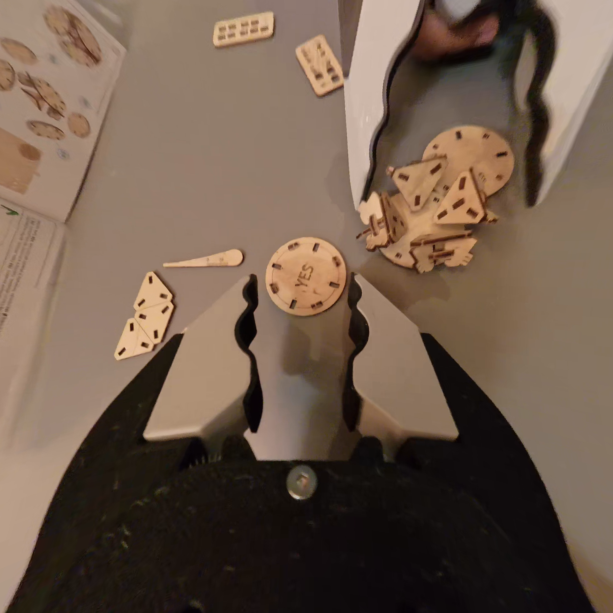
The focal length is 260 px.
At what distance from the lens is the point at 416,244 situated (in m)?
0.13

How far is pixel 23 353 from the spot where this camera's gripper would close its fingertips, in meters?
0.21

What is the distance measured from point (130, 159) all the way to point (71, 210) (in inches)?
2.57

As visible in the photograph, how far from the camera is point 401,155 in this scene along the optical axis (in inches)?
6.95

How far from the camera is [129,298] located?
0.19 m

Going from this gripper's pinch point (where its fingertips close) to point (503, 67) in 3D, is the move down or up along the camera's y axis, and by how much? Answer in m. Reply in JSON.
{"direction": "up", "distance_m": 0.150}

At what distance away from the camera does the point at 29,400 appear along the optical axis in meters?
0.18

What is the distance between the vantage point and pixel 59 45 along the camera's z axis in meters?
0.20

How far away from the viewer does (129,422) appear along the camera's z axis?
0.212 feet

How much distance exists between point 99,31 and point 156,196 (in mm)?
170

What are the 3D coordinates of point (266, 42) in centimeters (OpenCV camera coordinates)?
(-3.4, -22.4, 21.9)

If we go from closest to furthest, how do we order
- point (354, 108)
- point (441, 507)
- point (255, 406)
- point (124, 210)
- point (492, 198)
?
point (441, 507) → point (255, 406) → point (354, 108) → point (492, 198) → point (124, 210)

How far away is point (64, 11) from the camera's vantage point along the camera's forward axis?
208mm

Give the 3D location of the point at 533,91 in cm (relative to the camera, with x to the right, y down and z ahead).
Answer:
(10.0, -9.5, 11.4)

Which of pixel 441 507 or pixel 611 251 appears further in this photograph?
pixel 611 251

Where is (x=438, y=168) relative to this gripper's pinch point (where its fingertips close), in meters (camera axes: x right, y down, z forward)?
(0.072, -0.061, -0.012)

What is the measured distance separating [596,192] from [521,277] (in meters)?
0.07

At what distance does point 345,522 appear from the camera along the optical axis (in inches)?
1.77

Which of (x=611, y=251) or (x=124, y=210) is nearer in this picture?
(x=611, y=251)

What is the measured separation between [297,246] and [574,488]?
0.628 feet

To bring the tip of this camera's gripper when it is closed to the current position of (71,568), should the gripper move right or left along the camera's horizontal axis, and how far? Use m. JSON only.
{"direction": "left", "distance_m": 0.039}

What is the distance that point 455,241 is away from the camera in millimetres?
131

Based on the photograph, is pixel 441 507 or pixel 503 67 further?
pixel 503 67

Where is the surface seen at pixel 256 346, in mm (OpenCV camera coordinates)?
(-32, 26, 165)

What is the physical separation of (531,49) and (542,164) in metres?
0.06

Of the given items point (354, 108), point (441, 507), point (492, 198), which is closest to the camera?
point (441, 507)

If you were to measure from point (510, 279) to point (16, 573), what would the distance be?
0.34 metres
